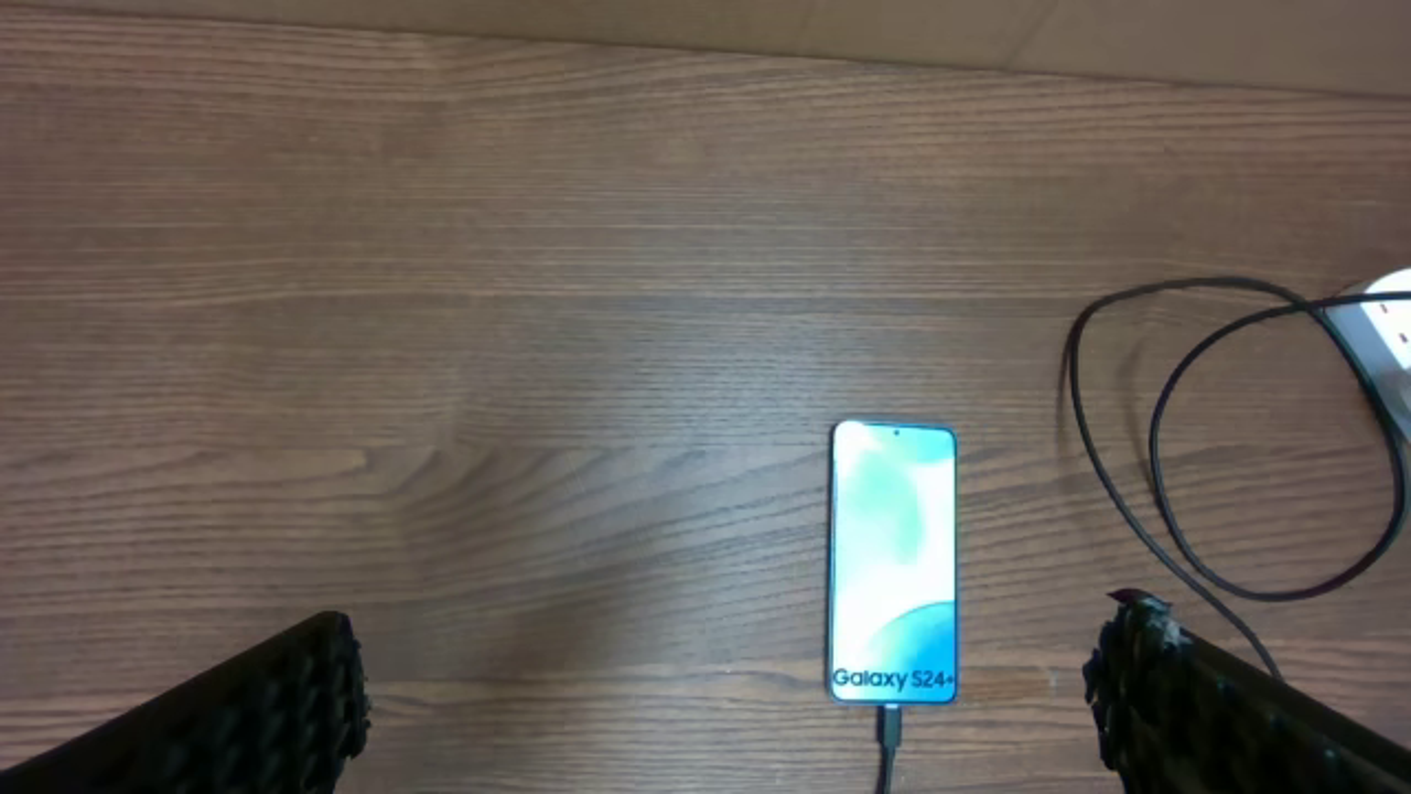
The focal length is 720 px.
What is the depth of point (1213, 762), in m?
0.072
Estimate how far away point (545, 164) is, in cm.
43.2
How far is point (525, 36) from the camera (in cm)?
44.0
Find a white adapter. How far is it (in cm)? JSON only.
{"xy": [1374, 323], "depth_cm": 45.5}
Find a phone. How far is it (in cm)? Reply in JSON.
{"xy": [894, 607], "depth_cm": 40.8}
